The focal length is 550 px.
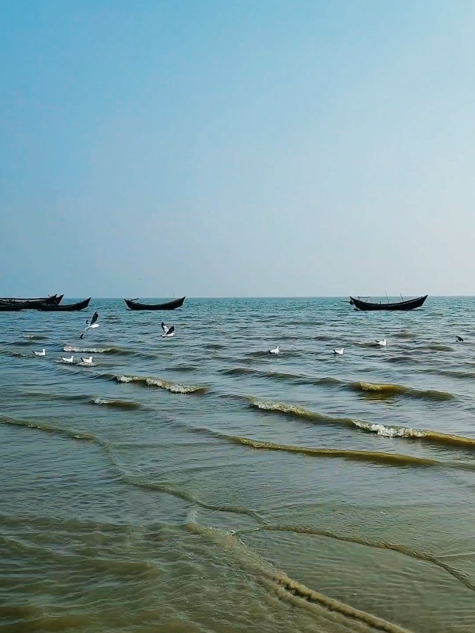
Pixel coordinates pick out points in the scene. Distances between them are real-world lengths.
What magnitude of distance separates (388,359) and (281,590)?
52.3ft

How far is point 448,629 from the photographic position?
322cm

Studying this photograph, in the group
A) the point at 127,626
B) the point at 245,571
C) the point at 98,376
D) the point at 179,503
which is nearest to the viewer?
the point at 127,626

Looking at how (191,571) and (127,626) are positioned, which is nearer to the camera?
(127,626)

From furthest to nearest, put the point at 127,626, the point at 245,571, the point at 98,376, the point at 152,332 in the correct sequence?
the point at 152,332
the point at 98,376
the point at 245,571
the point at 127,626

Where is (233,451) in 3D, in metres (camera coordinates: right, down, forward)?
(-0.06, 1.83, 7.48)

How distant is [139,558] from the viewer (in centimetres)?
412

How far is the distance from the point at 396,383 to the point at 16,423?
8.77 m

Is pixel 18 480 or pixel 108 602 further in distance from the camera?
pixel 18 480

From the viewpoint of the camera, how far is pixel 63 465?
6.57 meters

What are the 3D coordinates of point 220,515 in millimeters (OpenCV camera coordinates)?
(-155, 1836, 5090)

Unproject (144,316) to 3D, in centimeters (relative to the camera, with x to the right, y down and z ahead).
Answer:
(-1052, -3, 6231)

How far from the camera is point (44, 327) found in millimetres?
41312

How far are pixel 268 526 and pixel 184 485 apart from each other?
4.66 feet

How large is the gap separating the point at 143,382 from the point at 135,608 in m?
11.0

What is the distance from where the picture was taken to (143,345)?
25641 millimetres

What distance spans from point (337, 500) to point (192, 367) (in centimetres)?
1209

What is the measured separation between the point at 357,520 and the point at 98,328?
3705 centimetres

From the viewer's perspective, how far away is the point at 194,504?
17.5 feet

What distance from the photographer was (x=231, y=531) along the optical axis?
4.70 metres

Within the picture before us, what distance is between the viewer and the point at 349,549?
4.35 meters

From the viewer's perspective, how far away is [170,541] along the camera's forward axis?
4449 mm

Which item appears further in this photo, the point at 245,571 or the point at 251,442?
the point at 251,442
